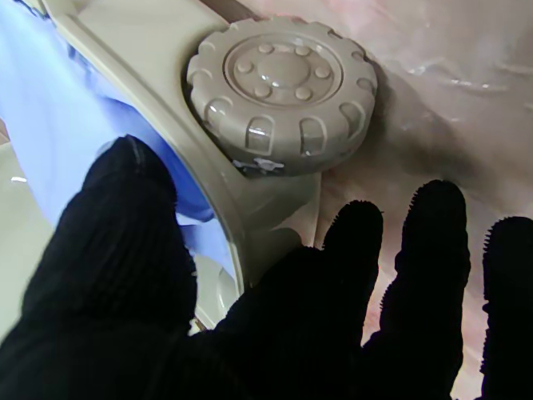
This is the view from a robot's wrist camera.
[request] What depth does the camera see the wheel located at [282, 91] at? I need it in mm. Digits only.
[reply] 113
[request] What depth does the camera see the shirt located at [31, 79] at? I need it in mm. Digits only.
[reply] 151
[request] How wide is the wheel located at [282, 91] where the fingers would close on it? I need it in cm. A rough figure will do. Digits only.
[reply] 5
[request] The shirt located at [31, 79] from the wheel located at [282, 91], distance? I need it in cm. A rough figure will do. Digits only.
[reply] 9
